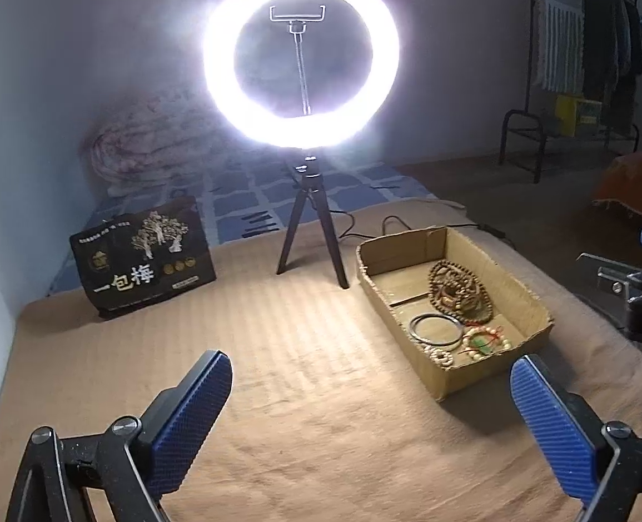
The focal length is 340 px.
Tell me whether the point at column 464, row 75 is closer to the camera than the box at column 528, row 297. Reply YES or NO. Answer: NO
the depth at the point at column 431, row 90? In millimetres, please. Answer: Looks like 1723 millimetres.
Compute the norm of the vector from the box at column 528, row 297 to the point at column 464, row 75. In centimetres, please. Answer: roughly 185.1 centimetres
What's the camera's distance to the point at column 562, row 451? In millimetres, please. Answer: About 63 millimetres.
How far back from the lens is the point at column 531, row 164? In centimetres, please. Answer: 180.1 centimetres, roughly.
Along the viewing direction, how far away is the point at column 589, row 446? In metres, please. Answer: 0.053 metres, roughly.
